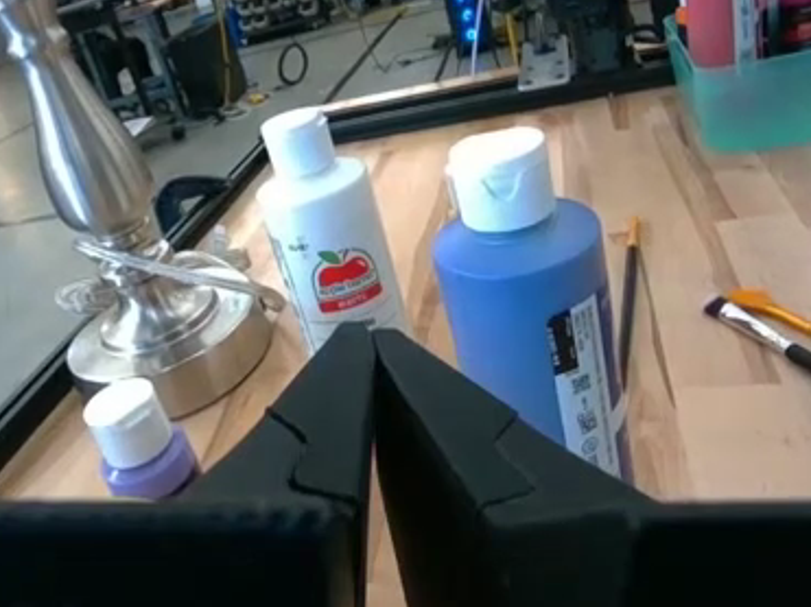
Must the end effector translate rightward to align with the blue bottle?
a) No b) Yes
b)
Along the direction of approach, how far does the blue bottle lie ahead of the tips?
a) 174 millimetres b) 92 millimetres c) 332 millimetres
b)
